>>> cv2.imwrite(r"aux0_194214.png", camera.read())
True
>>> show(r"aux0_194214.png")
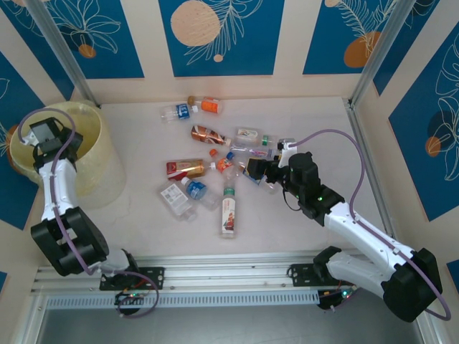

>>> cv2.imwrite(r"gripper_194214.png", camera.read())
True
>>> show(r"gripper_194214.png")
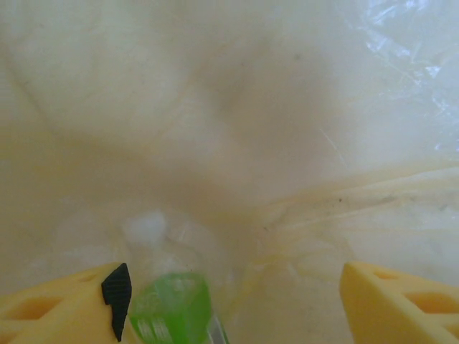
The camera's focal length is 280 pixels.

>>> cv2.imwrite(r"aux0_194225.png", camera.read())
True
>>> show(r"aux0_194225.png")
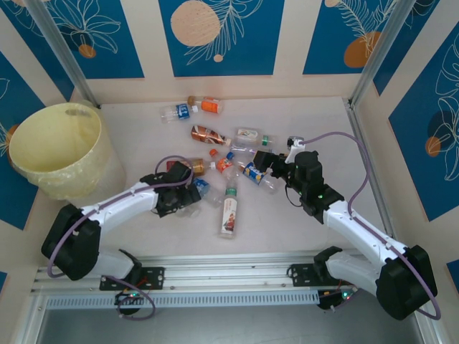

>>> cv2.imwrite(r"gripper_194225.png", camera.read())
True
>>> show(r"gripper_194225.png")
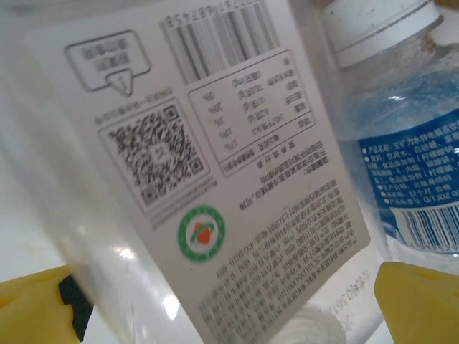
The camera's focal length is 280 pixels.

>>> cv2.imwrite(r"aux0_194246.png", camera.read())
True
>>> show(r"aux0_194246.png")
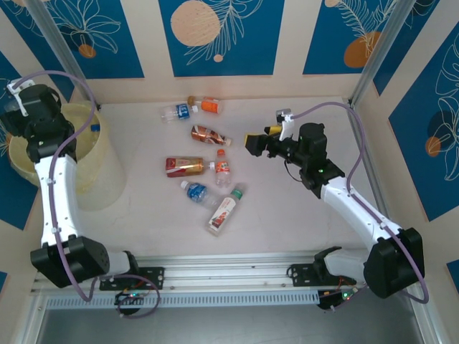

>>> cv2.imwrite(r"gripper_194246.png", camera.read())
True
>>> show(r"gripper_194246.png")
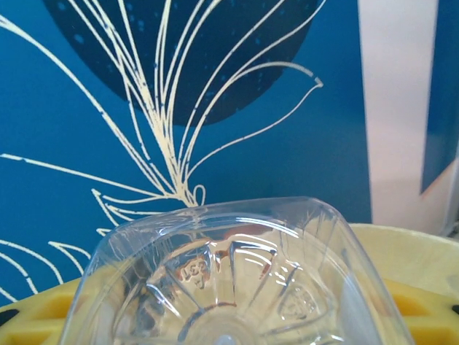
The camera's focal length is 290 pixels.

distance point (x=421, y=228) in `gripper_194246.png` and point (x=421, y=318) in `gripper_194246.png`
0.49 metres

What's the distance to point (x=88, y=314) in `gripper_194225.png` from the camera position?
I'd say 0.09 metres.

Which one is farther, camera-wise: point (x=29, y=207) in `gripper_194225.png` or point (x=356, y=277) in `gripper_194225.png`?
The more distant is point (x=356, y=277) in `gripper_194225.png`.

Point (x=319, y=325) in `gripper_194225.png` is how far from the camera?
Estimated at 0.15 metres.

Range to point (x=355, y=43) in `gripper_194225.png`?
I'd estimate 0.13 metres.

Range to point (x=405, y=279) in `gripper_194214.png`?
About 0.08 metres from the camera.

